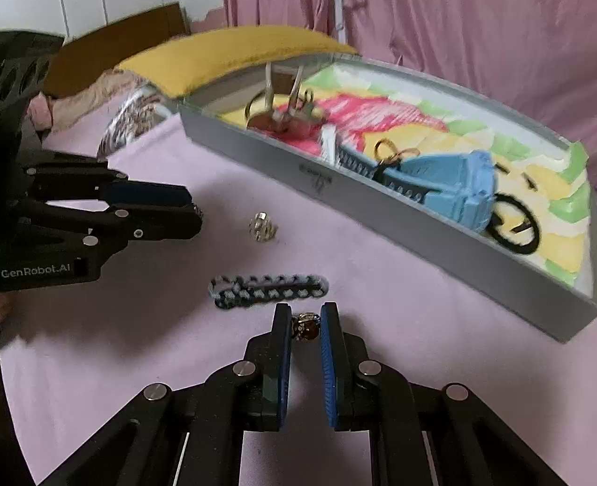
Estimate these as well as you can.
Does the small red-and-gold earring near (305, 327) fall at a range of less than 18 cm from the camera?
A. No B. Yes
B. Yes
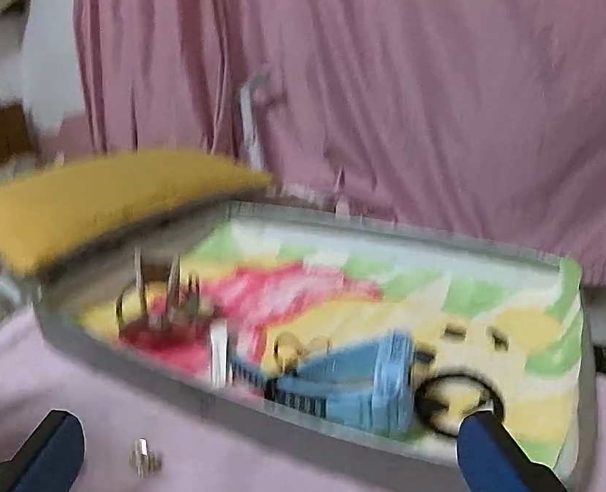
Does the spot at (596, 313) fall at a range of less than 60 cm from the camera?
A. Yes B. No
B. No
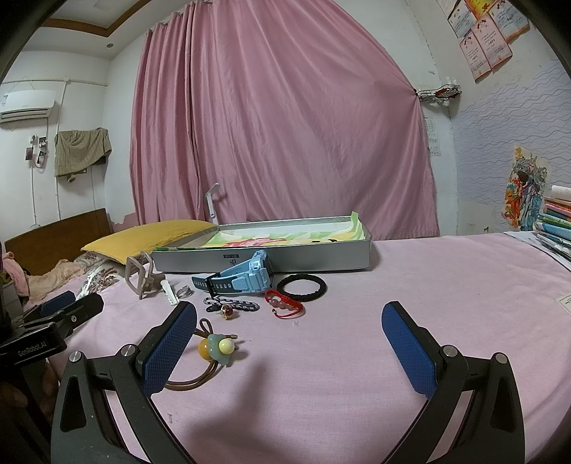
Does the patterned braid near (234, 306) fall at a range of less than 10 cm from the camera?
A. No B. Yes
A. No
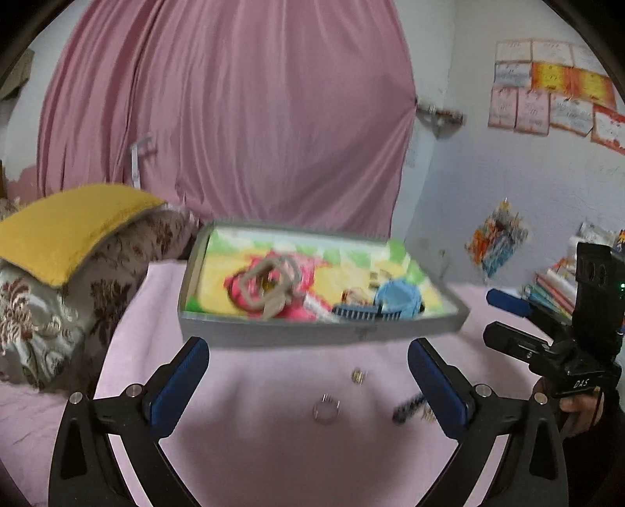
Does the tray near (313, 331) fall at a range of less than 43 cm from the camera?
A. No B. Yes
B. Yes
